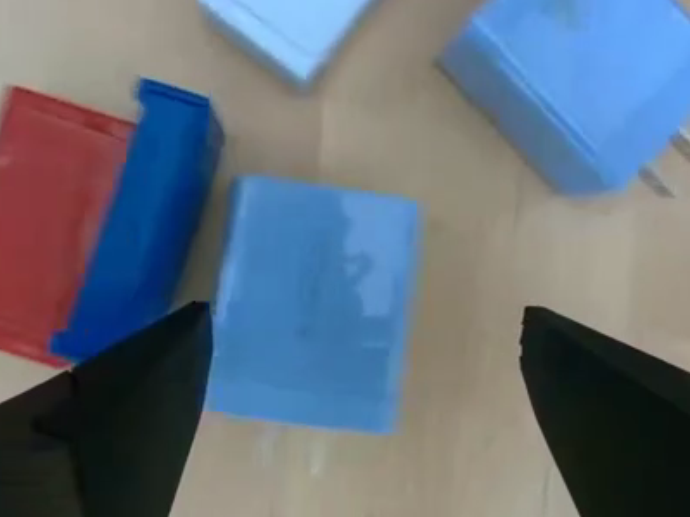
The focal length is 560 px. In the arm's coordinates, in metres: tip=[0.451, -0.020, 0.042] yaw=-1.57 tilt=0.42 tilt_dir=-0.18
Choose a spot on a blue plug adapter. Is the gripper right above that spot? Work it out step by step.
Blue plug adapter: at (583, 54)
Going straight down, the gripper lands at: (349, 319)
Offset right in the picture ≈ 0.055 m
Offset up in the picture ≈ 0.062 m
Picture right, in the arm's axes = (cos(yaw), sin(yaw)) = (cos(-1.57), sin(-1.57)) = (0.001, -1.000)
Picture up, in the arm's axes = (-sin(yaw), cos(yaw)) = (1.000, 0.001)
Move = offset right × picture right + offset up × picture up = 0.055 × (0.001, -1.000) + 0.062 × (1.000, 0.001) = (0.062, -0.055) m
Goal = tip + move = (0.451, -0.020) + (0.062, -0.055) = (0.513, -0.075) m
Length of the move = √(0.062² + (-0.055)²) = 0.083 m
Lined up (within 0.02 m)? 0.083 ≥ 0.02, so no
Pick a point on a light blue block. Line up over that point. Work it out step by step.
Light blue block: at (315, 303)
Going straight down, the gripper lands at: (349, 319)
Offset right in the picture ≈ -0.008 m
Offset up in the picture ≈ 0.004 m
Picture right, in the arm's axes = (cos(yaw), sin(yaw)) = (cos(-1.57), sin(-1.57)) = (0.001, -1.000)
Picture up, in the arm's axes = (-sin(yaw), cos(yaw)) = (1.000, 0.001)
Move = offset right × picture right + offset up × picture up = -0.008 × (0.001, -1.000) + 0.004 × (1.000, 0.001) = (0.004, 0.008) m
Goal = tip + move = (0.451, -0.020) + (0.004, 0.008) = (0.455, -0.012) m
Length of the move = √(0.004² + 0.008²) = 0.009 m
Lined up already (within 0.02 m)? 0.009 < 0.02, so yes
